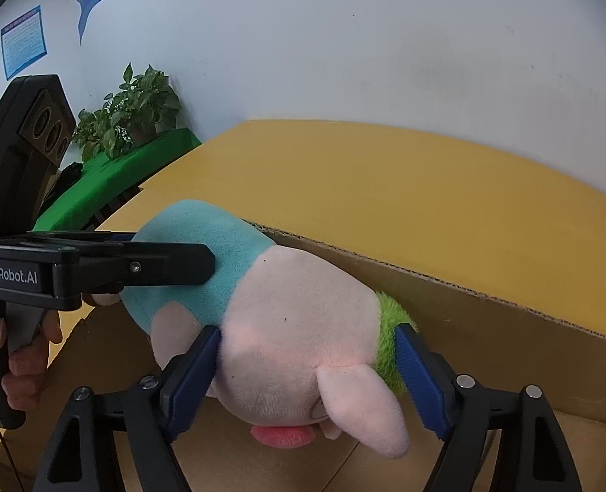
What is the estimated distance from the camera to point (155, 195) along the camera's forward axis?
47.6cm

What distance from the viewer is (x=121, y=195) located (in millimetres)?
797

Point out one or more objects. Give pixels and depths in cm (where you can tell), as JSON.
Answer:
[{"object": "potted plant", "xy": [135, 109], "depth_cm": 70.1}, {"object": "box floor", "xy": [263, 481]}, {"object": "green tuft", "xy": [387, 336], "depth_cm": 10.5}]

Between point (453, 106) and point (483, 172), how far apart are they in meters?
0.178

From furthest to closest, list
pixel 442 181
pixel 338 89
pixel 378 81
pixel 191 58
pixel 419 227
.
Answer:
1. pixel 191 58
2. pixel 338 89
3. pixel 378 81
4. pixel 442 181
5. pixel 419 227

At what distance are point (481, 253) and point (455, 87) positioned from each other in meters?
0.376

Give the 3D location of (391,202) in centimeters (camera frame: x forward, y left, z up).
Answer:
(32.1, -11.3, 5.6)

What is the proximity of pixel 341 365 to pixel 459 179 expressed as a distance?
36.4 centimetres

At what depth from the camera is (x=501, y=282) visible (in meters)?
0.203

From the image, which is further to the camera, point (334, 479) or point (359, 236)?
point (359, 236)

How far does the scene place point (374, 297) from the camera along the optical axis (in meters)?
0.115

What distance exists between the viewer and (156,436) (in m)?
0.049

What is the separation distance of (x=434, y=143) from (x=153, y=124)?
909 mm

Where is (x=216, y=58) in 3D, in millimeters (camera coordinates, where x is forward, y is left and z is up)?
(629, 266, 584)

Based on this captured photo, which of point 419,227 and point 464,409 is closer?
point 464,409

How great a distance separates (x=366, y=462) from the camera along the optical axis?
12.3cm

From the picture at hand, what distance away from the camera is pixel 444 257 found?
0.241m

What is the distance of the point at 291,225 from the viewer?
31.8cm
